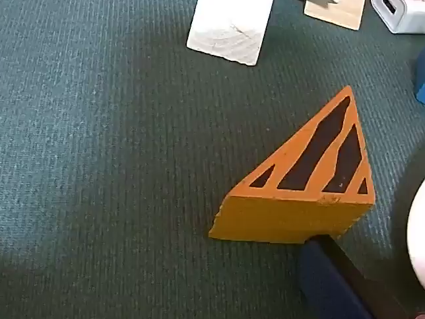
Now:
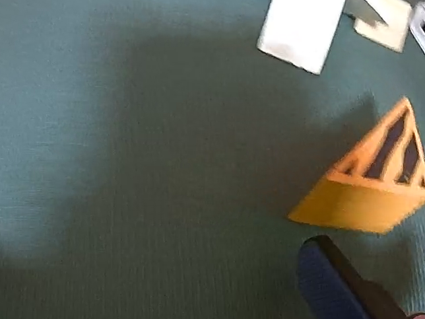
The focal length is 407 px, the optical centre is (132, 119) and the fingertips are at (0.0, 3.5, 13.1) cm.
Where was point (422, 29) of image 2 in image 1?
[384, 4]
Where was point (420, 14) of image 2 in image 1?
out of view
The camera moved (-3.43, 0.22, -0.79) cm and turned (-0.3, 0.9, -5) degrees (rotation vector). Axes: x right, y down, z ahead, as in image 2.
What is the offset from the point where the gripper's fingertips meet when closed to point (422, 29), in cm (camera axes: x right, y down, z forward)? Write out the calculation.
In image 1: (384, 4)
Lens distortion: too large to triangulate
Depth: about 19.1 cm
Right of the camera: about 17.1 cm
Down from the camera: about -5.3 cm
From the fingertips = (right, down, depth) - fingertips = (17.1, -5.3, 19.1) - (0.0, 3.5, 13.1) = (17.1, -8.8, 6.0) cm
If I closed now, would that point be between the fingertips? no
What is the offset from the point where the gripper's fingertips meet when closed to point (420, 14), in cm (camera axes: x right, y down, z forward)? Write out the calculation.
In image 1: out of view, so can't triangulate
Depth: about 19.1 cm
Right of the camera: about 17.0 cm
Down from the camera: about -6.2 cm
From the fingertips = (right, down, depth) - fingertips = (17.0, -6.2, 19.1) - (0.0, 3.5, 13.1) = (17.0, -9.7, 6.0) cm
If I closed now, would that point be between the fingertips? no
